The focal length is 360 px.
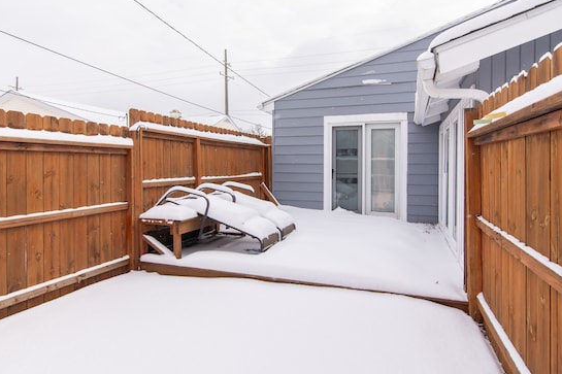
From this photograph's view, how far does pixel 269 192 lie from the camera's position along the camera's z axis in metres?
7.51

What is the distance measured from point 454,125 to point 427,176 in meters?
2.20

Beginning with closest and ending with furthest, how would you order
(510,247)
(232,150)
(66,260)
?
(510,247)
(66,260)
(232,150)

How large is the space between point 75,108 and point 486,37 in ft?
60.7

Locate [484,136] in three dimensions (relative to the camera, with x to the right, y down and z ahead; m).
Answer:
(1.33, -0.33, 2.31)

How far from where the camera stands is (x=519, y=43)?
7.80 feet

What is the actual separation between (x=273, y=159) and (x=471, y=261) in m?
5.47

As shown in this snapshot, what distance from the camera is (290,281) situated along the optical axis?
3.37m

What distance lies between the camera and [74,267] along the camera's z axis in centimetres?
344

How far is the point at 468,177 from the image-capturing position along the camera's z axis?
261 centimetres

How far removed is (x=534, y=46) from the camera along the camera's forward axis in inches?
104

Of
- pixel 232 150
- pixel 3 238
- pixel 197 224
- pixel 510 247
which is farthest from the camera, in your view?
pixel 232 150

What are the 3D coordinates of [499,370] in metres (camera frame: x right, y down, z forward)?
(1.20, 1.00, 1.96)

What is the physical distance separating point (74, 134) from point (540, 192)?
367 centimetres

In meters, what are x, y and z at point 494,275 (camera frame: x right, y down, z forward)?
(1.34, 0.55, 2.23)

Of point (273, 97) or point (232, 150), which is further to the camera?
point (273, 97)

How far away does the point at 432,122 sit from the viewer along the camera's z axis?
6333mm

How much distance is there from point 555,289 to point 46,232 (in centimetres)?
361

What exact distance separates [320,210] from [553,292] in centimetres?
585

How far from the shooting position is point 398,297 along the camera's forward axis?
2945 mm

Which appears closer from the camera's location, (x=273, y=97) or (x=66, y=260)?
(x=66, y=260)

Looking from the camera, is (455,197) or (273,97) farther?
(273,97)

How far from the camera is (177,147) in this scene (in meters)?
4.88
